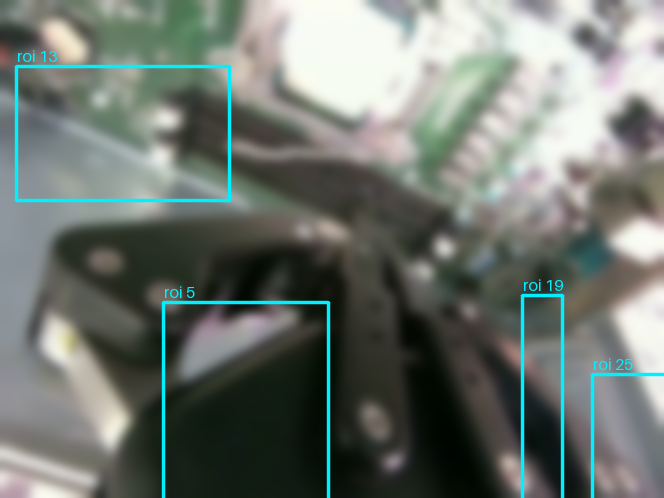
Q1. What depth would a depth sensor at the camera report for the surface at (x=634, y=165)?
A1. The depth is 18.1 cm.

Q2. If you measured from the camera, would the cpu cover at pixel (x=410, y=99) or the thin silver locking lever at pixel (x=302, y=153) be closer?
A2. The cpu cover, by the look of it.

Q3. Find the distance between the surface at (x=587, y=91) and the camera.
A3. The camera is 16.4 cm from the surface at (x=587, y=91).

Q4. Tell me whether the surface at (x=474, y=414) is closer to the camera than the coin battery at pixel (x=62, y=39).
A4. yes

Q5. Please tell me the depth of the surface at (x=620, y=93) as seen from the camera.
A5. Estimated at 16.3 cm.

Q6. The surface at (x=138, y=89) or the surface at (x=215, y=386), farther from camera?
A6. That's the surface at (x=138, y=89).

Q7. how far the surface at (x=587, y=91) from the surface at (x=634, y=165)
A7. They're about 4.4 cm apart.

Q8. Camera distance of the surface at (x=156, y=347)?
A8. Looks like 6.8 cm.

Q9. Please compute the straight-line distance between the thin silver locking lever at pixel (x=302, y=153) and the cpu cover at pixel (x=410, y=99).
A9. Roughly 5.8 cm in a straight line.

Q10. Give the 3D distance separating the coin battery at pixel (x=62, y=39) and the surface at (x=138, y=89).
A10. 3.5 cm or so.

